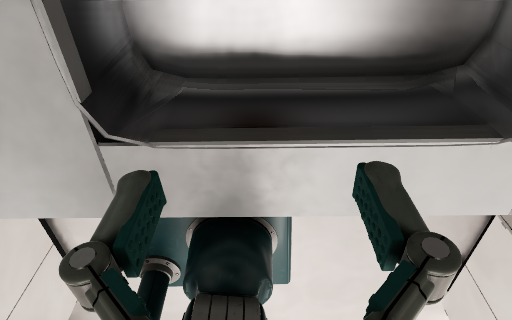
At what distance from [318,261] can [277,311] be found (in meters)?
0.652

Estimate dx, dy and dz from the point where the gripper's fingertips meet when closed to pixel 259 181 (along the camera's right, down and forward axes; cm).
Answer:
(0.4, 2.0, 29.9)

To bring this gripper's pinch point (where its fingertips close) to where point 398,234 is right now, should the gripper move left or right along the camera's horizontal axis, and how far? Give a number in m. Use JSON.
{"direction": "right", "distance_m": 0.038}

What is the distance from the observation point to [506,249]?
1558 mm

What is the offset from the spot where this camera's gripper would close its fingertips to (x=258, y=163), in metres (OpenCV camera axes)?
(0.003, -0.003, 0.281)

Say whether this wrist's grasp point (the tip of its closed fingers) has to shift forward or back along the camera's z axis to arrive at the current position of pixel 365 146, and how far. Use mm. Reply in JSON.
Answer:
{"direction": "forward", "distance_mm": 264}

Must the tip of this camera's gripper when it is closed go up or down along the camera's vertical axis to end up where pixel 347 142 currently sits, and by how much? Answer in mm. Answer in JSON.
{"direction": "up", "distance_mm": 28}

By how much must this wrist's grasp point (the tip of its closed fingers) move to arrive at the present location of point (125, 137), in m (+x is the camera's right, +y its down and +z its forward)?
(-0.153, -0.034, 0.262)

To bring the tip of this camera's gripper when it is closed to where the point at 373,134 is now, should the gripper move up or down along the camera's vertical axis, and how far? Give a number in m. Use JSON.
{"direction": "up", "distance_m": 0.038}

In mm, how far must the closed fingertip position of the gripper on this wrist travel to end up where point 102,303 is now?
62

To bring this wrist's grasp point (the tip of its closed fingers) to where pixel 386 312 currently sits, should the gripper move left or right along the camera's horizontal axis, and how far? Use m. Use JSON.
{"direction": "right", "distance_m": 0.028}

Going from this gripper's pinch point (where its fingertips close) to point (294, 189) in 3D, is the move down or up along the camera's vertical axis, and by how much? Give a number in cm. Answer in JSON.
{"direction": "down", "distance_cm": 3.1}

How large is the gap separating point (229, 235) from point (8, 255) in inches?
56.09

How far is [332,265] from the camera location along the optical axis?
2037 mm

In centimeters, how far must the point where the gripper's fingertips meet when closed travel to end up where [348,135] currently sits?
29.4

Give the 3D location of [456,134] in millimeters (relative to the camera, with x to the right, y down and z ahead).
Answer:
(238, -30, 387)

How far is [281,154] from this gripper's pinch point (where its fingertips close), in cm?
27.4

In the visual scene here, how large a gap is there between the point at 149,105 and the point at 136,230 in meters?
0.379

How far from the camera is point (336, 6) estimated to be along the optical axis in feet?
1.548

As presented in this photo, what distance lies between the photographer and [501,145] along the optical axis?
38.2cm
